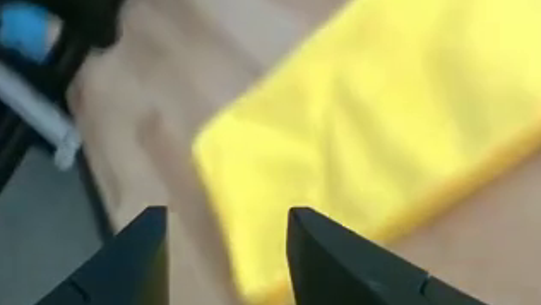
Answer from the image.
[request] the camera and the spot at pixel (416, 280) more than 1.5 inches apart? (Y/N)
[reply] Y
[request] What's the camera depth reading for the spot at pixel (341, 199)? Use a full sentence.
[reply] The distance between the lens and the spot at pixel (341, 199) is 12.7 inches.
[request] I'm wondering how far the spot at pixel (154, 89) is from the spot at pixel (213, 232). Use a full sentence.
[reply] Measured point to point, the spot at pixel (213, 232) and the spot at pixel (154, 89) are 7.0 inches apart.
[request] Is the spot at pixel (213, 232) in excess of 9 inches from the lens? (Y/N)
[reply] Y
